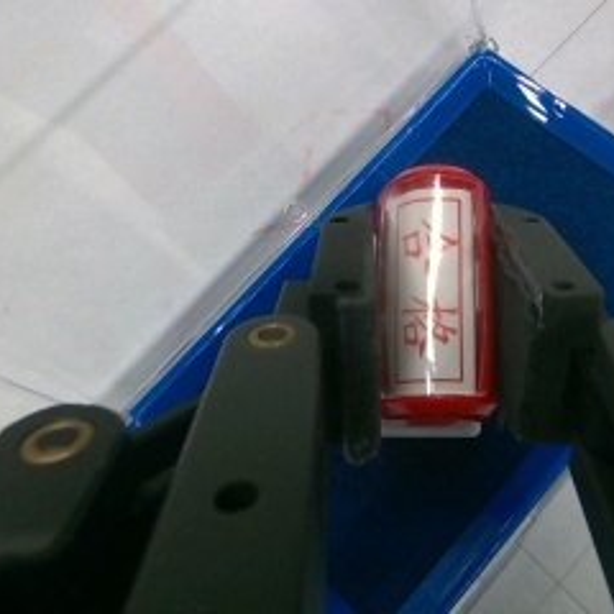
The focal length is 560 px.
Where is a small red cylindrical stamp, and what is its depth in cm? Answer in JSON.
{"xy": [433, 244], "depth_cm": 10.4}
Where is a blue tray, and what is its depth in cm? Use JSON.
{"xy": [425, 507], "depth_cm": 12.1}
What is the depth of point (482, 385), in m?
0.100
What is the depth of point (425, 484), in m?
0.122
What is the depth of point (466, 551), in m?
0.117
